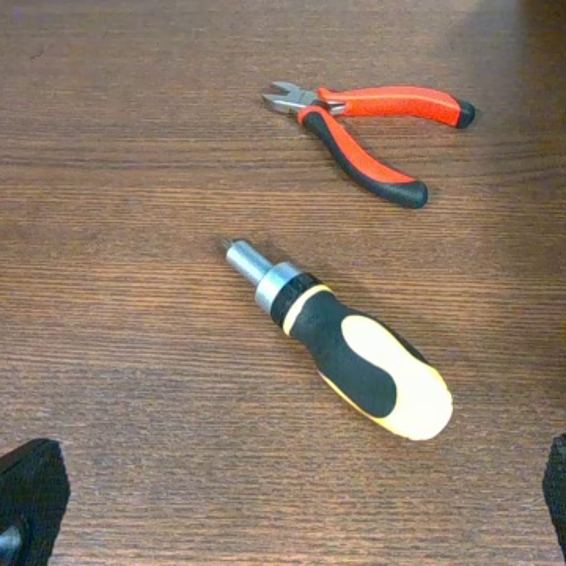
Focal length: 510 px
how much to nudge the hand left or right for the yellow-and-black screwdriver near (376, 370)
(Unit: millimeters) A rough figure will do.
Right by 23 millimeters
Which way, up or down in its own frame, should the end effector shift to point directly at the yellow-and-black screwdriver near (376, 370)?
Down
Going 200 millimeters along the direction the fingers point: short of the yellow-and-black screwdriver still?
No
